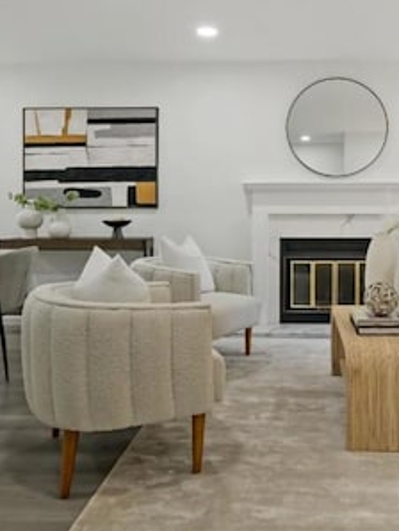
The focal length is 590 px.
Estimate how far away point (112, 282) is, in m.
2.453
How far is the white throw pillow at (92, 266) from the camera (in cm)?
295.3
